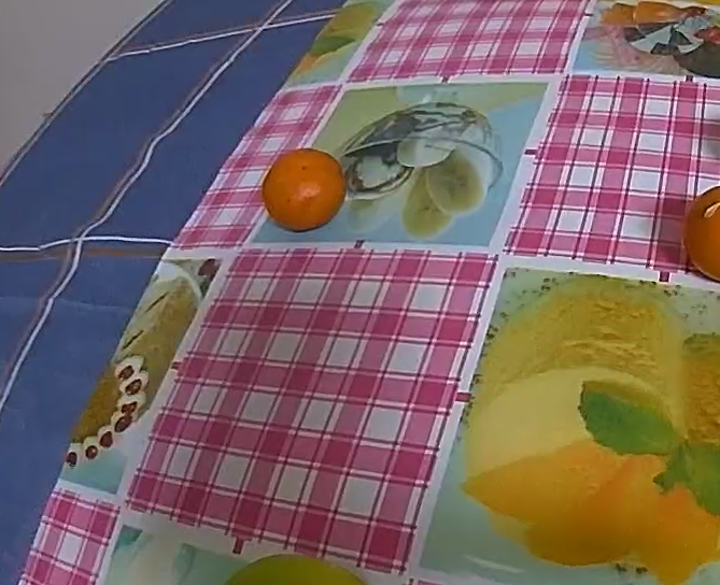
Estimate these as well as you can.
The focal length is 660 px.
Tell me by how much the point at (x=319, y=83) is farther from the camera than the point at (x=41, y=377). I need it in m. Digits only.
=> 0.070
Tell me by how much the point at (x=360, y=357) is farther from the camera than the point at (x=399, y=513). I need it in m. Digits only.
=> 0.045
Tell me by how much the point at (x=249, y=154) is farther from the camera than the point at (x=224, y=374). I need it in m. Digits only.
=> 0.098
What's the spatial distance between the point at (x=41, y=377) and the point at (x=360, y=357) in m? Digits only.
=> 0.181
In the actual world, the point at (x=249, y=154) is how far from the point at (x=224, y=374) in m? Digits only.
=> 0.146
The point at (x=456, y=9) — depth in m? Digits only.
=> 0.389
